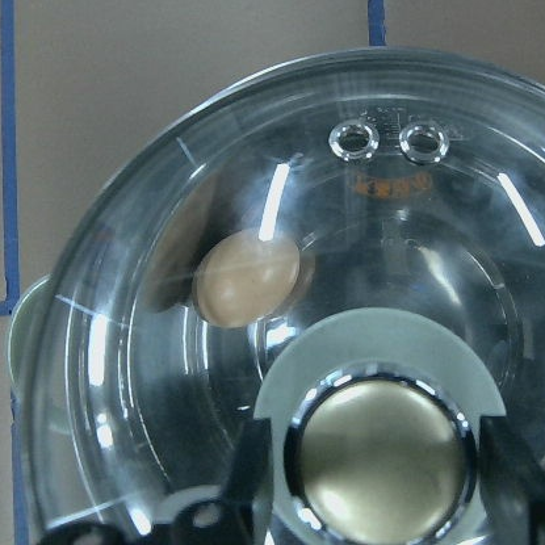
How far is it from the fingertips to the knob @ (378, 464)? [mm] Answer: 21mm
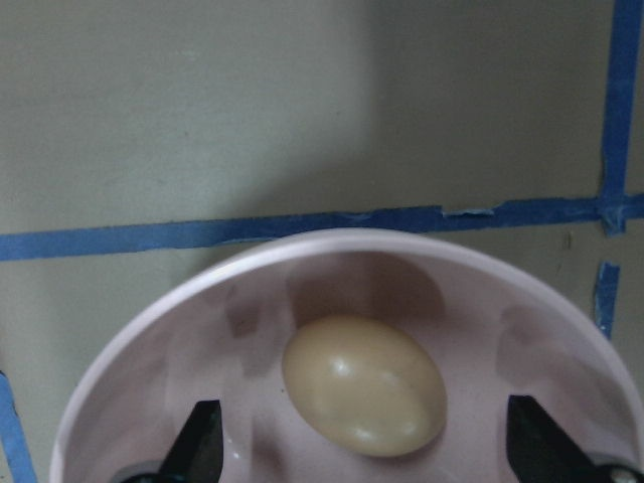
How far is it from the fingertips to the egg @ (364, 384)? [mm] Answer: 20mm
